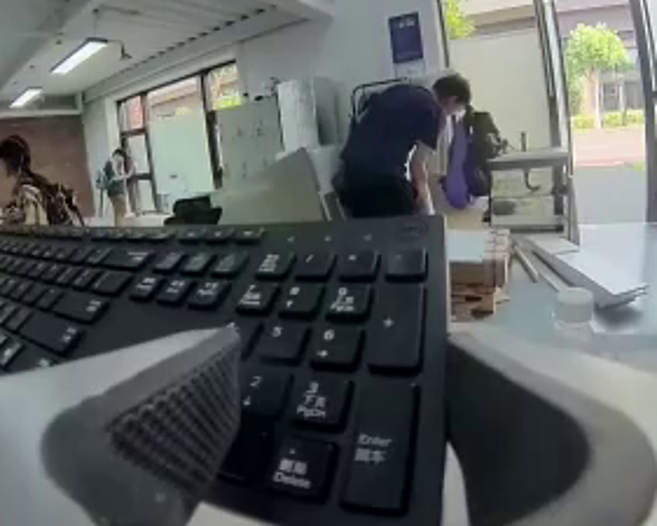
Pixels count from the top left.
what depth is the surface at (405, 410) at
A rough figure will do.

10 centimetres or so.

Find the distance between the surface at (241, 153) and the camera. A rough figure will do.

Roughly 351 centimetres.

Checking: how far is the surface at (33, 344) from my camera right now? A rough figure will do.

Approximately 14 centimetres.

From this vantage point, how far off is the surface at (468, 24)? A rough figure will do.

The depth is 234 centimetres.

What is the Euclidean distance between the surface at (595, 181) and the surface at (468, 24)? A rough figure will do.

Close to 176 centimetres.

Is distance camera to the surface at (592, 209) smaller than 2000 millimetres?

no

